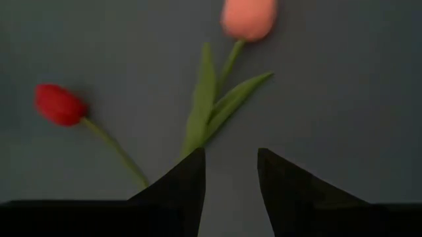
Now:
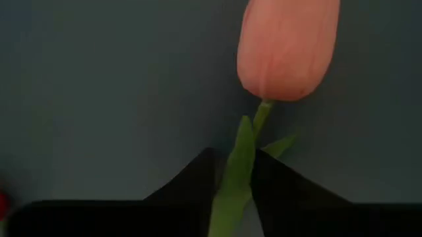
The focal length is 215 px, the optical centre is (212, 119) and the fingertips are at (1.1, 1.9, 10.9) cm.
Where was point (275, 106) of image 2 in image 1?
[243, 44]
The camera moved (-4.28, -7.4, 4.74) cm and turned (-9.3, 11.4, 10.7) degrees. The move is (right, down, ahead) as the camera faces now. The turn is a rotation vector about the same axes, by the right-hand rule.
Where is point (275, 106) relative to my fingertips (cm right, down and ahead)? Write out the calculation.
In image 1: (243, 44)
Lens distortion: small
With the camera's turn undone = (243, 44) rotated by (9.3, -11.4, -10.7) degrees = (182, 2)
Parallax in y = 2 - 106 = -104 px
Pixels from centre = 2 - 119 = -117 px
Depth = (focal length · move down - pixels from centre · move ahead) / parallax = (215 · (-7.4) - (-117) · 4.74) / (-104) = (-1591 - (-554.58)) / (-104) = -1036.42 / (-104) = 10.0 cm
Right of the camera = (x - centre x) · depth / focal length = (275 - 212) · 10.0 / 215 = 2.9 cm
Down from the camera = (y - centre y) · depth / focal length = (106 - 119) · 10.0 / 215 = -0.6 cm
From the fingertips = (right, down, depth) - fingertips = (2.9, -0.6, 10.0) - (1.1, 1.9, 10.9) = (1.8, -2.5, -0.9) cm
Between the fingers? no
